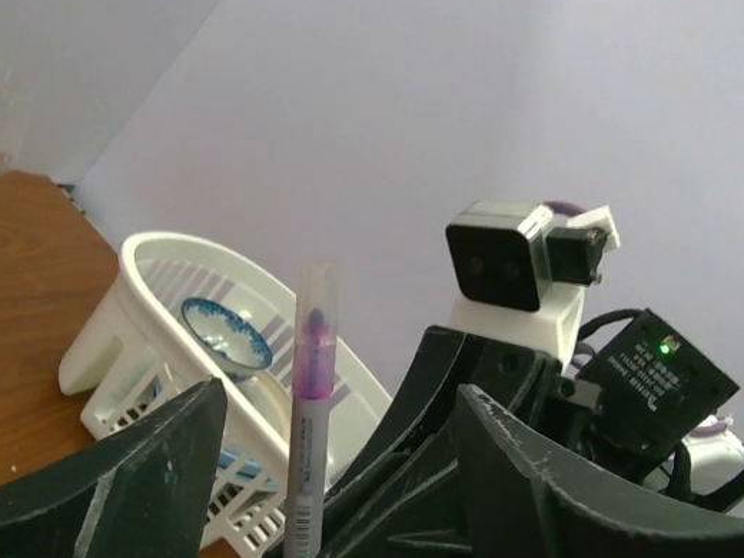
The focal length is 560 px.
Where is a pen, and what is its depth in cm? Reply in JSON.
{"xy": [316, 294], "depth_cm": 15.6}
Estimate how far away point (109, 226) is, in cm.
90.8
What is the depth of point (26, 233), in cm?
69.4
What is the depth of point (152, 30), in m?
0.78
